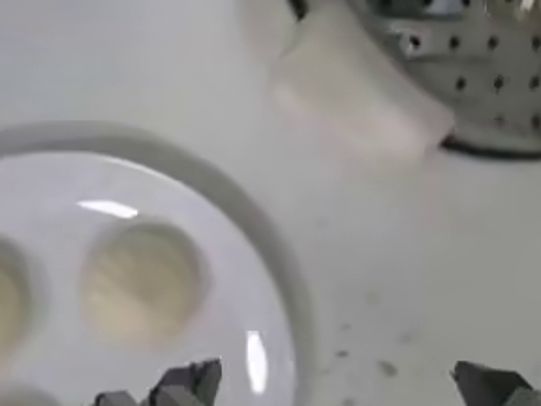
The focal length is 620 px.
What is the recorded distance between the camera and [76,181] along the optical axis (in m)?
0.426

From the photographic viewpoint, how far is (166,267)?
0.442 meters

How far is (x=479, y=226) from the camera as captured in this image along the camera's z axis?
495 mm

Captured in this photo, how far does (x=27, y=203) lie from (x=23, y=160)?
29 mm

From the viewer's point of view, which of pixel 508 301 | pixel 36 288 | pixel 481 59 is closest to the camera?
pixel 481 59

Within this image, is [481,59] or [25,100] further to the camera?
[25,100]

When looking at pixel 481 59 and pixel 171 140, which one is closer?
pixel 481 59

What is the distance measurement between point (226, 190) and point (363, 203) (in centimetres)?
10.7

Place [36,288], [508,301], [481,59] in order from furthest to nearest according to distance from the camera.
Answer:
[508,301], [36,288], [481,59]

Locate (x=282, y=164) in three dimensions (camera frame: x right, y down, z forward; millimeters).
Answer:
(10, -29, 466)

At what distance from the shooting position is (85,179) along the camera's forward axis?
0.427 metres

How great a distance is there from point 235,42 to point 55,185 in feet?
0.541

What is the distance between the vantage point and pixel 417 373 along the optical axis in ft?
1.574

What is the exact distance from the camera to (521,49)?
358 mm

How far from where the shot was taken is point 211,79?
46.0 cm

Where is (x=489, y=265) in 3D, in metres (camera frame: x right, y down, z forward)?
(0.181, 0.052, 0.494)

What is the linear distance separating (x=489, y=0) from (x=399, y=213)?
0.596 ft

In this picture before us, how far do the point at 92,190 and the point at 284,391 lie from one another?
199 millimetres

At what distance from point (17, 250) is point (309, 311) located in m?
0.208

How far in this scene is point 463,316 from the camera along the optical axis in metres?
0.489

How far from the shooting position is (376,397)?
0.472 m

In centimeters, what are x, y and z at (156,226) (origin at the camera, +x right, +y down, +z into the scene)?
(-7.9, 1.7, 44.0)
